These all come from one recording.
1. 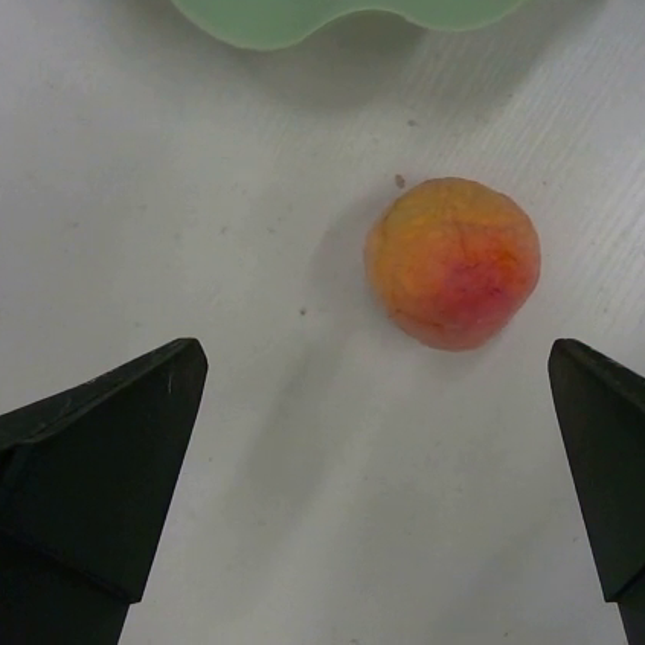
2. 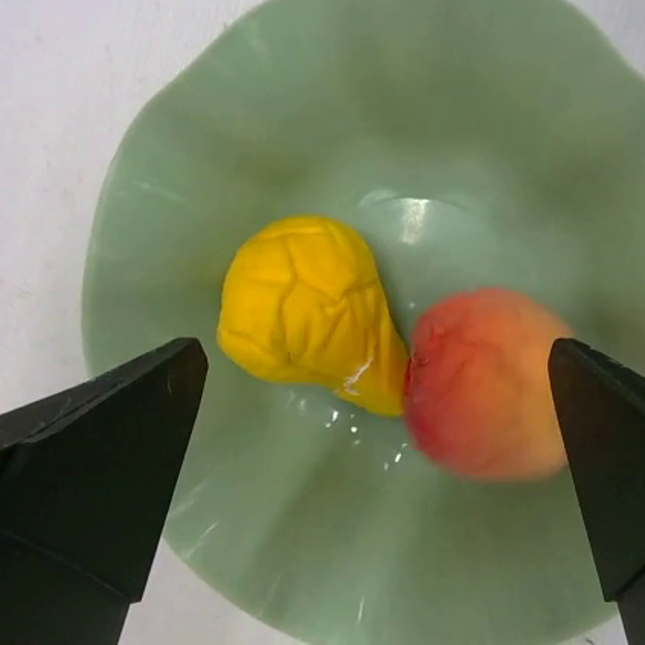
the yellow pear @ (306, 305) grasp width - 2.6 inches.
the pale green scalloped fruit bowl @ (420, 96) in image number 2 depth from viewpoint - 8.4 inches.
